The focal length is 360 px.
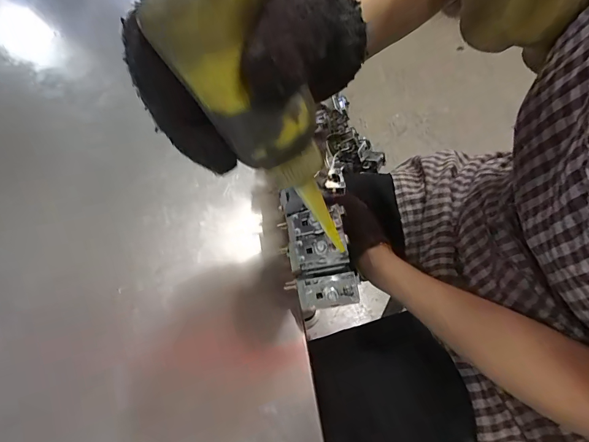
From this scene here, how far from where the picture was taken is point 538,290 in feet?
1.111

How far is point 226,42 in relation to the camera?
128 mm

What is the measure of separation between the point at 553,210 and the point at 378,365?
30.5cm

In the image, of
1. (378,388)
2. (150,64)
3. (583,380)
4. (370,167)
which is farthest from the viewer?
(370,167)

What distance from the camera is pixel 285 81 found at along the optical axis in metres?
0.148

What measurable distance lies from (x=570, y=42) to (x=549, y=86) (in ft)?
0.097

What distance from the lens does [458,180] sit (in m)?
0.495

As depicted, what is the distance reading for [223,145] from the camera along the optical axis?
0.166m

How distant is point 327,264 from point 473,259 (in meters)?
0.215

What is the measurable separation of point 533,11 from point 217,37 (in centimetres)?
25.6

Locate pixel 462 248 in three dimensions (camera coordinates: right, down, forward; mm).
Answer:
(195, 32, 419)

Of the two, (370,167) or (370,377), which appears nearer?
(370,377)

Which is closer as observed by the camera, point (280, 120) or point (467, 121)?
point (280, 120)

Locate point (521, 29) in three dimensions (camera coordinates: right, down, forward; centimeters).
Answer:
(17.4, -14.7, 27.7)

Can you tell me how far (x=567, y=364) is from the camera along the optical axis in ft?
0.899

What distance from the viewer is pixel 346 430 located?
425 mm

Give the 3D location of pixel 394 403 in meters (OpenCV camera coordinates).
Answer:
(0.120, 0.217, 0.433)

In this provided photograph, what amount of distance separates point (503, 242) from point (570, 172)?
0.162 m

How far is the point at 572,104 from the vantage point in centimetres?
23.8

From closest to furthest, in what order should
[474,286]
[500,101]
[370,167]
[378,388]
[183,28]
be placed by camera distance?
[183,28] < [474,286] < [378,388] < [370,167] < [500,101]

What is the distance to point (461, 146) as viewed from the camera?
4.490 ft

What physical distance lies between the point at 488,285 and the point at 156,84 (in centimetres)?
37.6

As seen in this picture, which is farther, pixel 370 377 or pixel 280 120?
pixel 370 377
